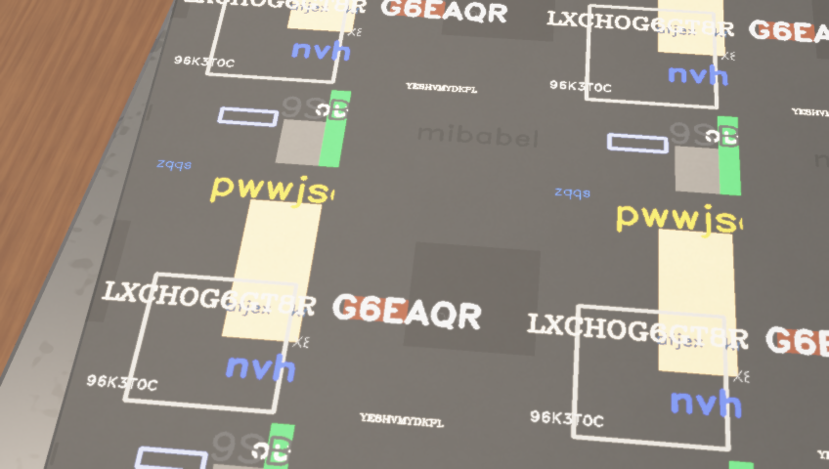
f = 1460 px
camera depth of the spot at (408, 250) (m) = 0.283
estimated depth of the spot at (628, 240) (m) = 0.283
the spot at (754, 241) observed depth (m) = 0.283
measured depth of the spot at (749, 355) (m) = 0.267
